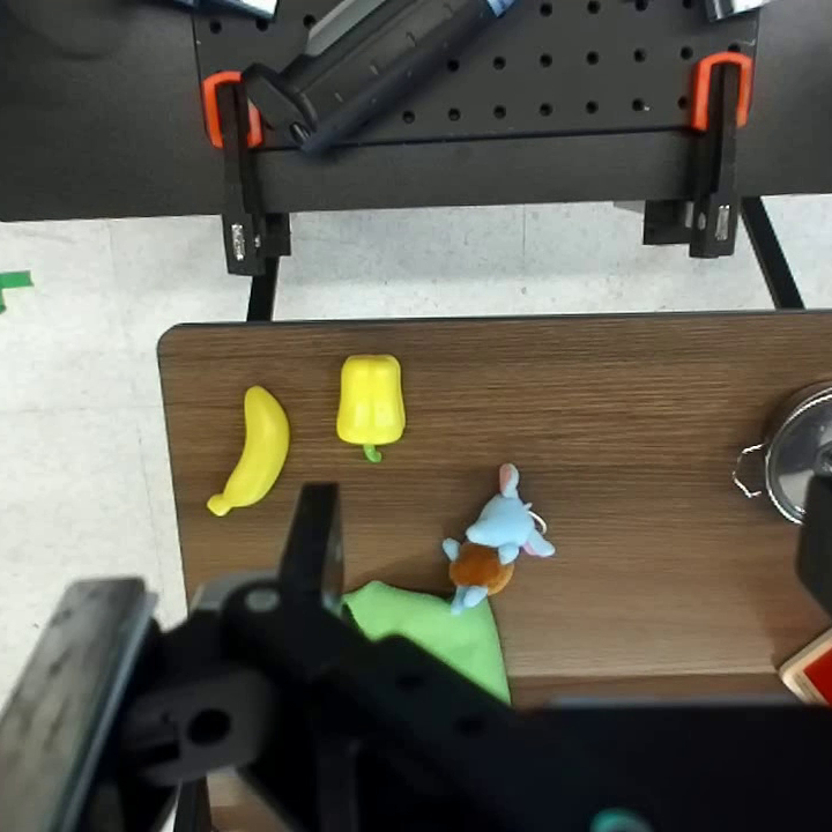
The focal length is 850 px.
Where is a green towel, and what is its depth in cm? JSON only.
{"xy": [393, 610], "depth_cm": 61.9}
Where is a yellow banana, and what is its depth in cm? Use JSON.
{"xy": [265, 440], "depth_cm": 56.8}
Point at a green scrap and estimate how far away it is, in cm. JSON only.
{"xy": [8, 279], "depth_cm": 125.4}
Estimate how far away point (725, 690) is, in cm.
67.6
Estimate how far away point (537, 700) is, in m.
0.679
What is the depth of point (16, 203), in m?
0.499
